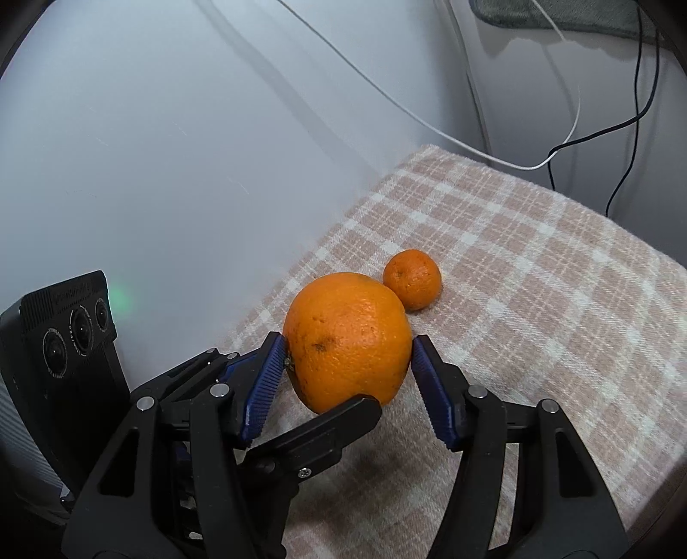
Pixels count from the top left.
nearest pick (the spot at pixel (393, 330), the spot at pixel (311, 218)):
The spot at pixel (393, 330)
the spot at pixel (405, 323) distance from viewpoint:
0.113 m
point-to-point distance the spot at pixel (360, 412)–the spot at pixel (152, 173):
0.200 m
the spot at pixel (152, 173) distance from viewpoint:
0.146 m
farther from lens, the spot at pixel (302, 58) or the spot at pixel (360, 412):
The spot at pixel (302, 58)
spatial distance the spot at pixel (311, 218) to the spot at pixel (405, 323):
0.166 m
